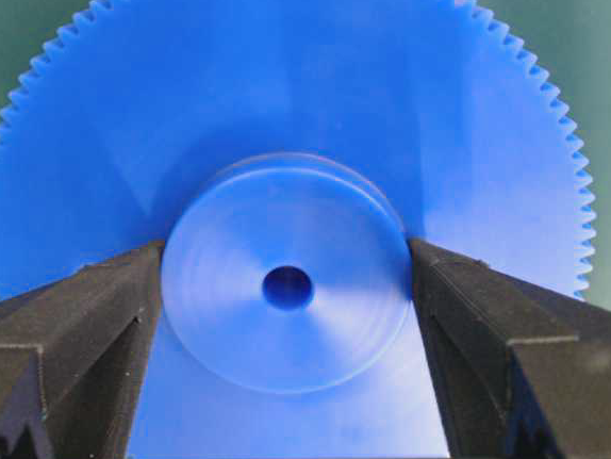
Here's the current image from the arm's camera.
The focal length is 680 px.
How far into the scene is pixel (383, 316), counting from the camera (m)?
0.164m
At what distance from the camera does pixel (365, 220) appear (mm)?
156mm
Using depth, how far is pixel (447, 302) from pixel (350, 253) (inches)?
1.4in
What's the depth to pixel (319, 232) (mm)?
157mm
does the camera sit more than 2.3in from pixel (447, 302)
yes
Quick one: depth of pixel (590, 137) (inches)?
9.1in
